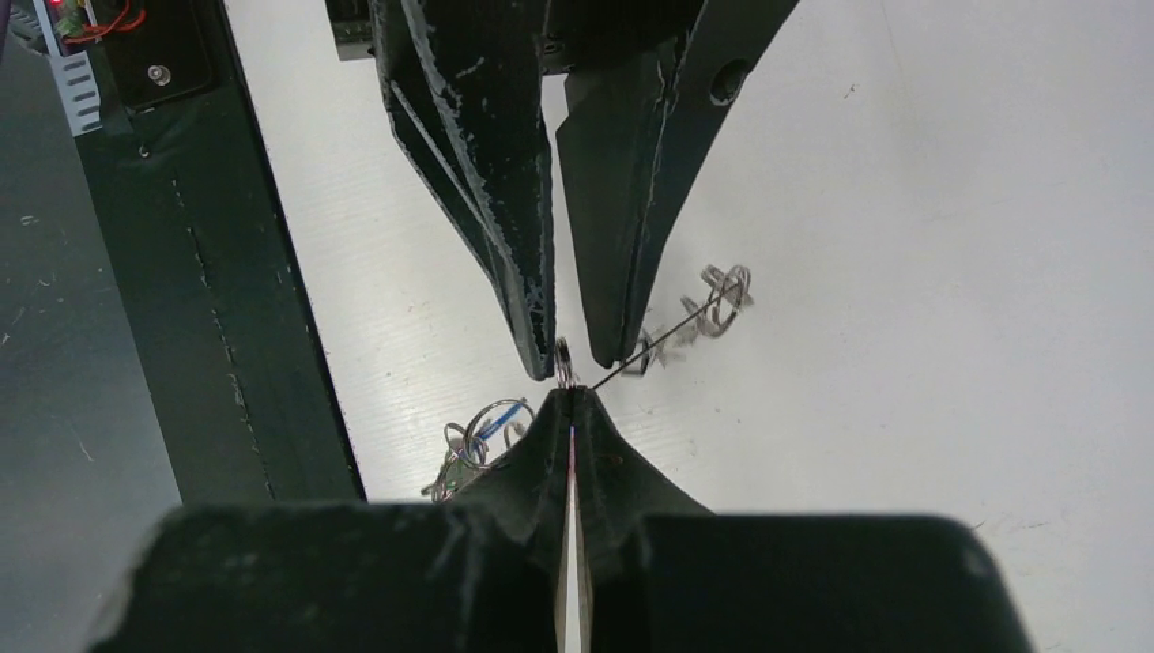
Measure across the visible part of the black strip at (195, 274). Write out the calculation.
Physical size ≈ 13.1 cm
Opposite edges: (123, 295), (290, 247)
Apparent size = √((290 − 123)² + (295 − 247)²) = 174 px
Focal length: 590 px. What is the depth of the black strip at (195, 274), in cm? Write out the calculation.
Depth = focal length × physical size ÷ apparent size = 590 × 13.1 ÷ 174 = 44.4 cm
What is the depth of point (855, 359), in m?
0.408
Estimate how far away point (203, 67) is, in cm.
41.4
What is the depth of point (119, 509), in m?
0.431
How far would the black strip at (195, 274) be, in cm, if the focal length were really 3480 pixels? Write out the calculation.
Depth = focal length × physical size ÷ apparent size = 3480 × 13.1 ÷ 174 = 262.0 cm
